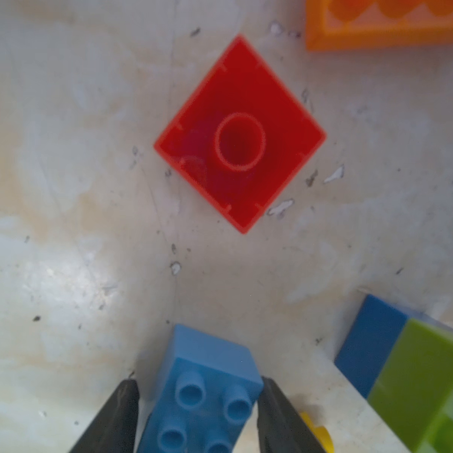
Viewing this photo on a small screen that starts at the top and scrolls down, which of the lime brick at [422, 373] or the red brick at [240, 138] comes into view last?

The lime brick

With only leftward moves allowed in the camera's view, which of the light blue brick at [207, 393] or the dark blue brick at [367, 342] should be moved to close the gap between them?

The dark blue brick

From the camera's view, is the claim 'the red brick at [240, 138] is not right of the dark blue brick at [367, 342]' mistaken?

No

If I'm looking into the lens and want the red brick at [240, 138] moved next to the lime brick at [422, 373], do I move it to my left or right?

Left

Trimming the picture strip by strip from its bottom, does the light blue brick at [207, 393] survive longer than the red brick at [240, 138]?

No

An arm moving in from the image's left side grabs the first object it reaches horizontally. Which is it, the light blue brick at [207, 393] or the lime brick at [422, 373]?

The light blue brick

